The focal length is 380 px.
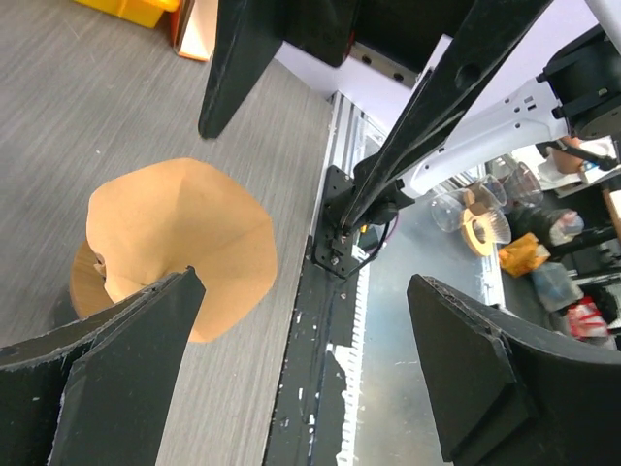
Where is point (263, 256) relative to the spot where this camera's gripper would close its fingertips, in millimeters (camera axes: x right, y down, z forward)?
(-27, -4, 93)

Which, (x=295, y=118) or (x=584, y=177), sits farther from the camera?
(x=584, y=177)

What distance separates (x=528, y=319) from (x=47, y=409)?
342.9 centimetres

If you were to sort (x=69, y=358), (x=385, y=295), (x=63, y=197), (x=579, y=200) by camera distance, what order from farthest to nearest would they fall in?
(x=579, y=200) > (x=385, y=295) > (x=63, y=197) > (x=69, y=358)

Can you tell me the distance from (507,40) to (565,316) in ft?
13.525

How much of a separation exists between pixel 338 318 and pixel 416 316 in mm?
418

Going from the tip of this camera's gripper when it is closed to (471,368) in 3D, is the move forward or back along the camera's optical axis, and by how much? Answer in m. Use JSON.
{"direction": "back", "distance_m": 0.054}

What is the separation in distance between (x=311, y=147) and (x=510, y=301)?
2743mm

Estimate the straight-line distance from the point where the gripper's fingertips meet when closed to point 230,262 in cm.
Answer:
11.5

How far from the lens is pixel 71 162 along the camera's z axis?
0.392 metres

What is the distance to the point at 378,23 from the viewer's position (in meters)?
0.183

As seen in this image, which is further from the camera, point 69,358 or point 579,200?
point 579,200

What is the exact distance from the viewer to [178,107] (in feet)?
1.665

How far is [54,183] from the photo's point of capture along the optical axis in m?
0.374

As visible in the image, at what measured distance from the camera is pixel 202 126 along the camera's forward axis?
18.5 centimetres

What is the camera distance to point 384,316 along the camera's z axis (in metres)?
0.618

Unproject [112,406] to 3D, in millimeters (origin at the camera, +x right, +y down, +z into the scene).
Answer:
(-45, 38, 85)

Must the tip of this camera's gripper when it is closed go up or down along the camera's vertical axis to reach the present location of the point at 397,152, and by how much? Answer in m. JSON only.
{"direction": "up", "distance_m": 0.054}

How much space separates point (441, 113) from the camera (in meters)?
0.153

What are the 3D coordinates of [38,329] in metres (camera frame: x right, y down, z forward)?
(-0.233, 0.081, 0.322)

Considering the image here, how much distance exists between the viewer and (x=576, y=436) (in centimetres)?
6.3

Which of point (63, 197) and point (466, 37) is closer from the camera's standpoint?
point (466, 37)

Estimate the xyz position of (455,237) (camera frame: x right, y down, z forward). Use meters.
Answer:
(0.334, 0.005, 0.880)

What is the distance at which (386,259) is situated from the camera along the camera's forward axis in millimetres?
679

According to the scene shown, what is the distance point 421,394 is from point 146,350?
0.590 m

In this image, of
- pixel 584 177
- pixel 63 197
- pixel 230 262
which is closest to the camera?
pixel 230 262

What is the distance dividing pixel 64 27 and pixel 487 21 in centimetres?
49.9
